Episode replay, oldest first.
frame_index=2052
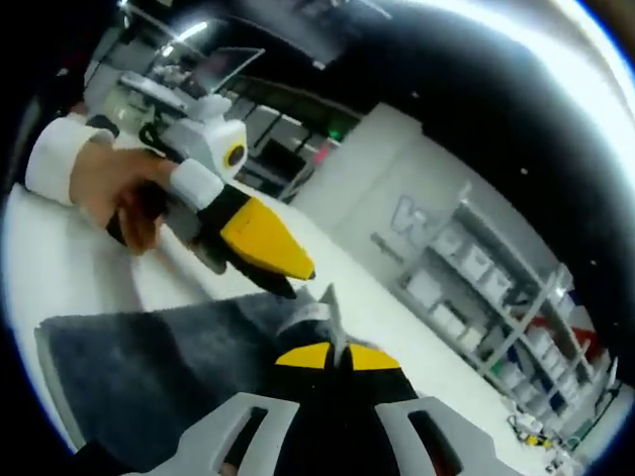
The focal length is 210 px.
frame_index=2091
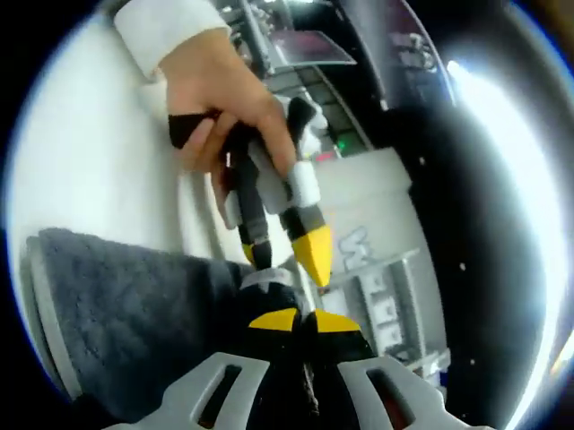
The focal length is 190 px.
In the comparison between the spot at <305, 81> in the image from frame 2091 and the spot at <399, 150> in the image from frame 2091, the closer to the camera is the spot at <399, 150> in the image from frame 2091.
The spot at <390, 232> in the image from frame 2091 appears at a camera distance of 8.9 ft.
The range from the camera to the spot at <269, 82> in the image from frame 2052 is 14.2 ft.
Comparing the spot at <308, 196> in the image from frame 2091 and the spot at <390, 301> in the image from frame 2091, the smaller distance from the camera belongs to the spot at <308, 196> in the image from frame 2091.
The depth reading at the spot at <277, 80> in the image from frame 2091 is 14.2 ft.
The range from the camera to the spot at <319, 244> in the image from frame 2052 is 2.7 ft.
